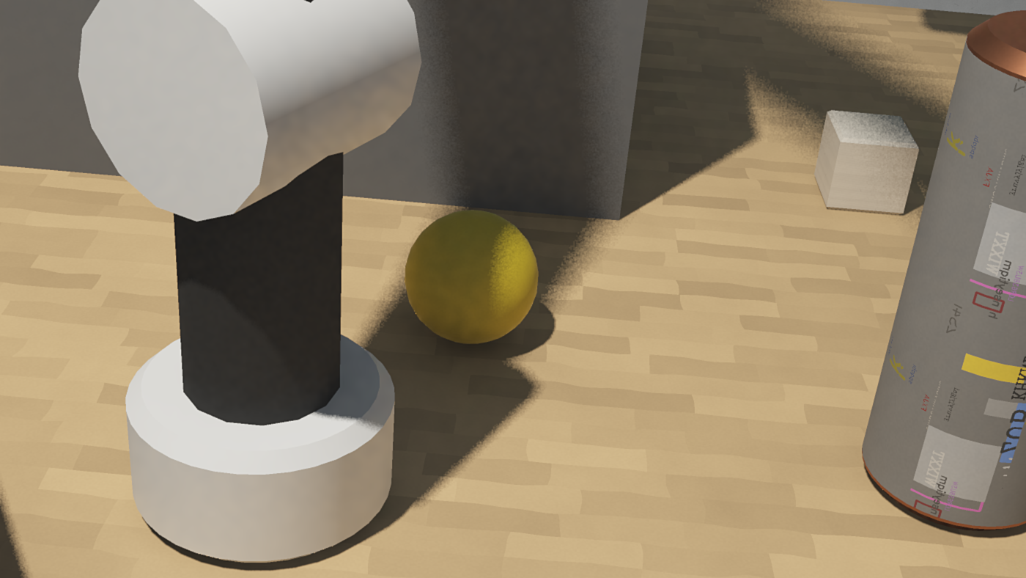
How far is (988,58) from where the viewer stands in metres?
0.318

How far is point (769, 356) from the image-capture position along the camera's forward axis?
17.38 inches

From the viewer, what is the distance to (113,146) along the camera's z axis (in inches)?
11.65

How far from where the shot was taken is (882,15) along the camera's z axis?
77.8 cm

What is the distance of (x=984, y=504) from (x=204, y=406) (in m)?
0.208

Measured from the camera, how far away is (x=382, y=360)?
422 millimetres

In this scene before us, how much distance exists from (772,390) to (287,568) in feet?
0.554

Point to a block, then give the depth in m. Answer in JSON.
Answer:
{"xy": [865, 162], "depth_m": 0.532}

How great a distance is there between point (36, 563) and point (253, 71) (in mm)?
144

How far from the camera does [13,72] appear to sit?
501 millimetres

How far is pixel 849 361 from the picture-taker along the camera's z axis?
44.3 cm

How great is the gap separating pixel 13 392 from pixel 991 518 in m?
0.280

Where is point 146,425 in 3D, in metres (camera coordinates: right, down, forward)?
(-0.090, 0.034, 0.328)

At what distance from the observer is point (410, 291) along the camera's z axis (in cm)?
42.0

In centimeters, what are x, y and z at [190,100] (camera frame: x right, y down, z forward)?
(-6.7, -3.9, 27.8)

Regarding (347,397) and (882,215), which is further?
(882,215)

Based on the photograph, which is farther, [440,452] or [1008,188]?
[440,452]

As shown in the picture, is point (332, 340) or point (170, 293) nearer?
point (332, 340)
